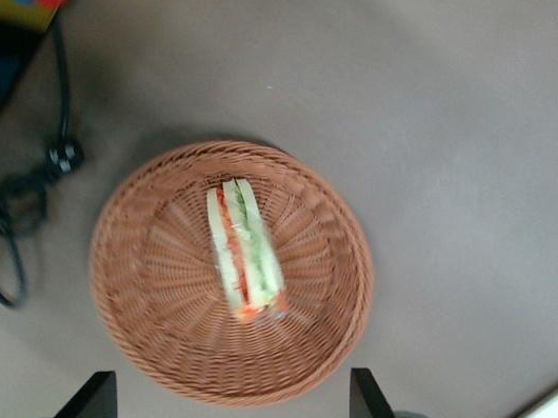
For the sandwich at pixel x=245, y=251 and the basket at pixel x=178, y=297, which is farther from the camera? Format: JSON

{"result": "basket"}

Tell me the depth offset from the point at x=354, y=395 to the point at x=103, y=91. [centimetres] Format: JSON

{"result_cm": 28.6}

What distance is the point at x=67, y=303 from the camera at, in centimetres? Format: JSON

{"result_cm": 49.9}

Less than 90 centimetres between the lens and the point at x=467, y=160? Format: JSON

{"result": true}

